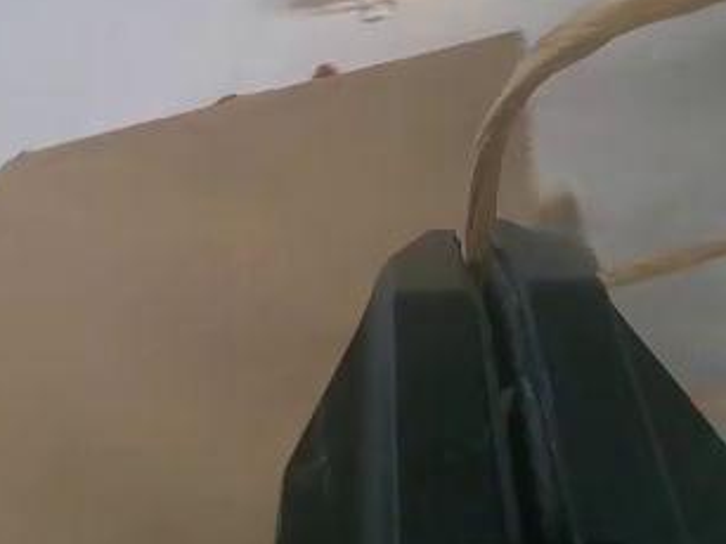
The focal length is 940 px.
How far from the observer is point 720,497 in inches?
2.45

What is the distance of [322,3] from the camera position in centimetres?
44.9

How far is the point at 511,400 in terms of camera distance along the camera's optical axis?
6.8cm

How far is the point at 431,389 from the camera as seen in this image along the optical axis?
6.8 centimetres

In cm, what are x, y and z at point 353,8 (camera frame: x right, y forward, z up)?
(-0.4, 43.5, 12.3)

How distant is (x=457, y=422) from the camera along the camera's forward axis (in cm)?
6.5

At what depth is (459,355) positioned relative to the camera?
7.0cm

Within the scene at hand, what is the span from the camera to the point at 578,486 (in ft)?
0.201

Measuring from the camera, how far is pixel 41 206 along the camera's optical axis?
22.0 centimetres

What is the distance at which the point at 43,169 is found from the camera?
0.760ft
